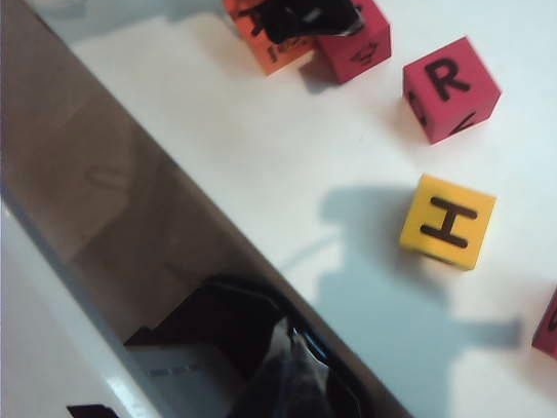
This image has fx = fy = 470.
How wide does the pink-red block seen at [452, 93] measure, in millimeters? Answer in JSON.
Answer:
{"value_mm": 61}
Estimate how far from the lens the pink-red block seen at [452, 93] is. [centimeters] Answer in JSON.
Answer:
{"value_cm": 32.6}
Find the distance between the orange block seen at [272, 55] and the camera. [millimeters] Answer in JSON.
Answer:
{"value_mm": 387}
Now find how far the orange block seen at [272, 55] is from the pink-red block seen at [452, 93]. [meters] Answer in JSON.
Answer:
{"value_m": 0.153}
